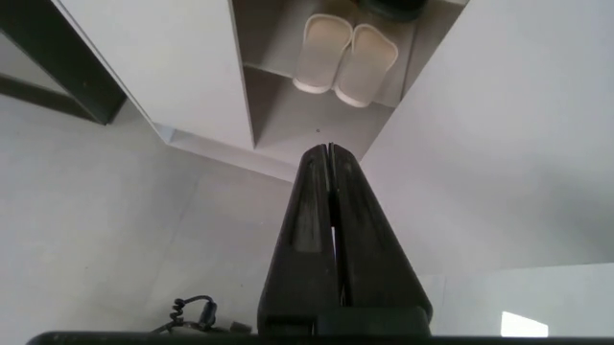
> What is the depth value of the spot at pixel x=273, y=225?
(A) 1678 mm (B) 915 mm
(B) 915 mm
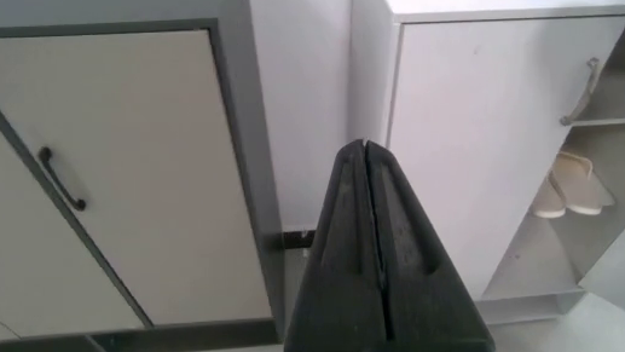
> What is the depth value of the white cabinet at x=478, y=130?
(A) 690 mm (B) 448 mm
(B) 448 mm
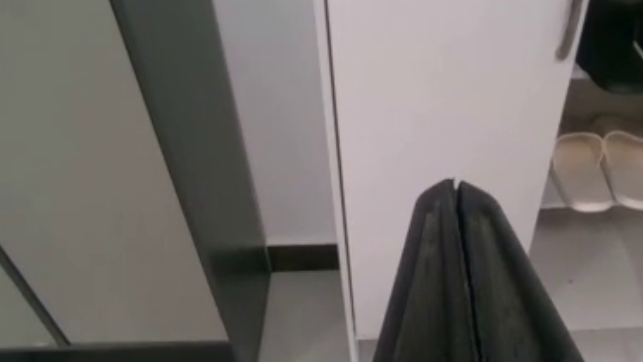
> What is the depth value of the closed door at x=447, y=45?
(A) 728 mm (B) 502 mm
(B) 502 mm
